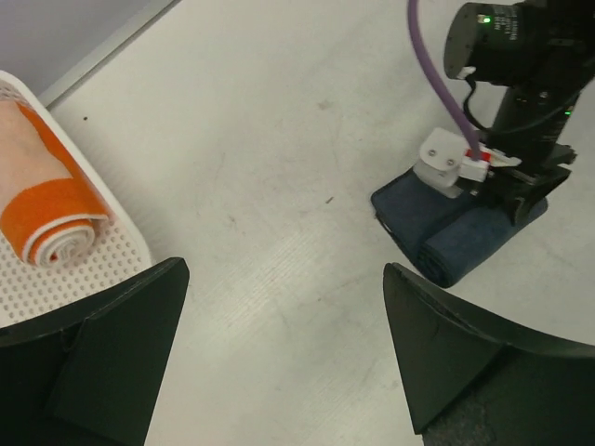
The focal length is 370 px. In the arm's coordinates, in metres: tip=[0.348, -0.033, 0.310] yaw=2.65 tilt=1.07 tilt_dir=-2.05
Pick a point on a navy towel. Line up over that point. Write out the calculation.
Navy towel: pixel (447, 236)
Spot straight below the gripper: (299, 286)
Offset right in the picture ≈ 0.165 m
Offset up in the picture ≈ 0.054 m
Picture right, in the arm's axes = (cos(yaw), sin(yaw)) = (cos(2.65), sin(2.65)) = (-0.882, 0.472)
Picture up, in the arm's axes = (-sin(yaw), cos(yaw)) = (-0.472, -0.882)
Move = offset right × picture right + offset up × picture up = 0.165 × (-0.882, 0.472) + 0.054 × (-0.472, -0.882) = (-0.171, 0.030) m
New position = tip + move = (0.348, -0.033) + (-0.171, 0.030) = (0.177, -0.003) m
Length of the move = √((-0.171)² + 0.030²) = 0.174 m
Lined up before moving (within 0.02 m)? 0.174 ≥ 0.02, so no
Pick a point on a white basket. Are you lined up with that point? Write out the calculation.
White basket: pixel (32, 292)
Spot straight below the gripper: (299, 286)
Offset right in the picture ≈ -0.325 m
Offset up in the picture ≈ -0.012 m
Picture right, in the arm's axes = (cos(yaw), sin(yaw)) = (cos(2.65), sin(2.65)) = (-0.882, 0.472)
Picture up, in the arm's axes = (-sin(yaw), cos(yaw)) = (-0.472, -0.882)
Move = offset right × picture right + offset up × picture up = -0.325 × (-0.882, 0.472) + (-0.012) × (-0.472, -0.882) = (0.292, -0.143) m
New position = tip + move = (0.348, -0.033) + (0.292, -0.143) = (0.640, -0.176) m
Length of the move = √(0.292² + (-0.143)²) = 0.325 m
Lined up (within 0.02 m)? 0.325 ≥ 0.02, so no
